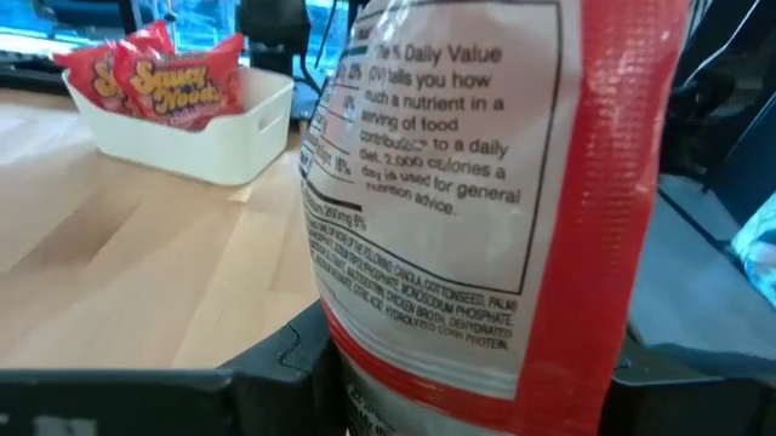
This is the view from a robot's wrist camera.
Prompt: To find the red-orange packet at (x=182, y=86) in a copy of this photo flipped top-to-bottom, should you look on the left or right? Format: JSON
Response: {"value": "left"}

Prompt: If the image were rotated by two quarter turns, would the white tray at (x=220, y=155) sit on the left or right? Format: JSON
Response: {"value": "right"}

Prompt: Rotating the image by a half turn, which half holds the red-orange packet at (x=182, y=86), left or right? Format: JSON
Response: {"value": "right"}

